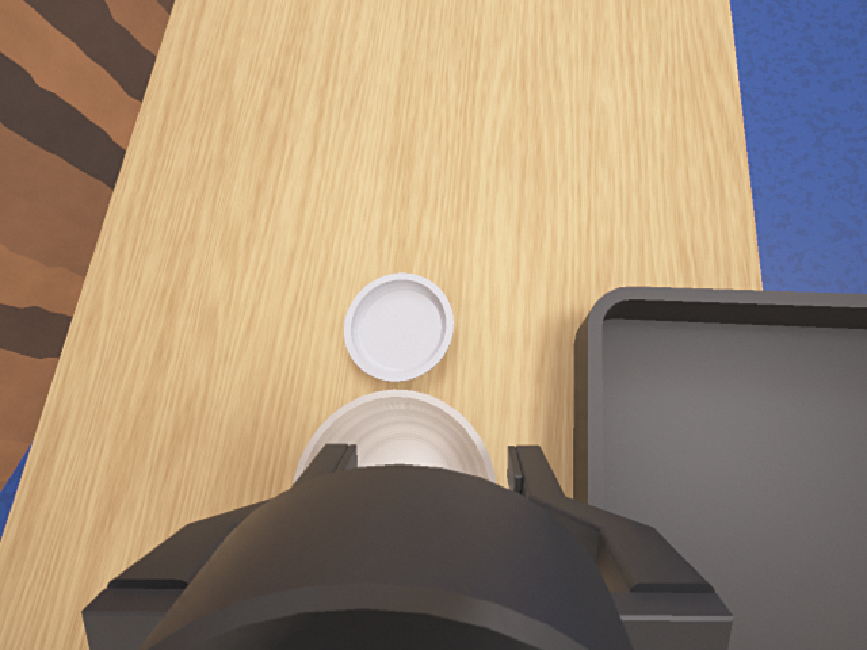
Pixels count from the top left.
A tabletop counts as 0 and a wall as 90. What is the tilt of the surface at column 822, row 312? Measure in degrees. 89°
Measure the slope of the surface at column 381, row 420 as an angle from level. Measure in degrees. 47°
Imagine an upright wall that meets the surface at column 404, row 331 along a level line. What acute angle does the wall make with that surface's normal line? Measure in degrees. 0°
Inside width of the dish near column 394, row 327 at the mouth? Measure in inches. 1.9 in
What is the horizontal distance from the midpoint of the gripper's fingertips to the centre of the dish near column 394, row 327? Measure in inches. 2.6 in
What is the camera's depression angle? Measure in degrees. 72°
